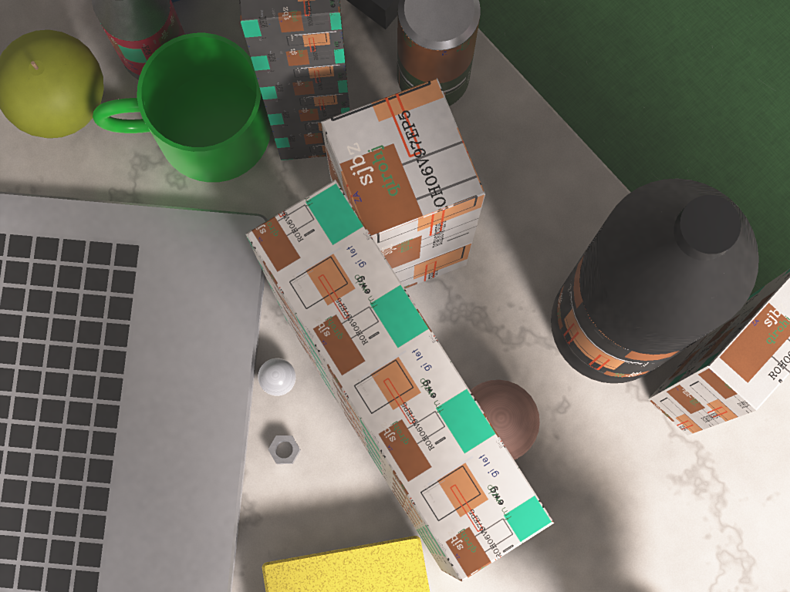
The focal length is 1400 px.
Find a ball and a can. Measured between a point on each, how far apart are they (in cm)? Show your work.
Ball: pixel (276, 376), depth ≈ 96.4 cm
Can: pixel (437, 44), depth ≈ 89.5 cm
Offset across the image ≈ 24.1 cm
Depth offset = 96.4 − 89.5 = 6.9 cm
Straight-line distance = √(offset across the image² + depth offset²) = √(24.1² + 6.9²) = 25.1 cm
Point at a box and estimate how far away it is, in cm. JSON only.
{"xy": [408, 179], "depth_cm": 80.0}
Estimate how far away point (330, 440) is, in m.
0.98
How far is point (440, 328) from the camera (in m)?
1.00
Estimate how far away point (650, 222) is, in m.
0.73
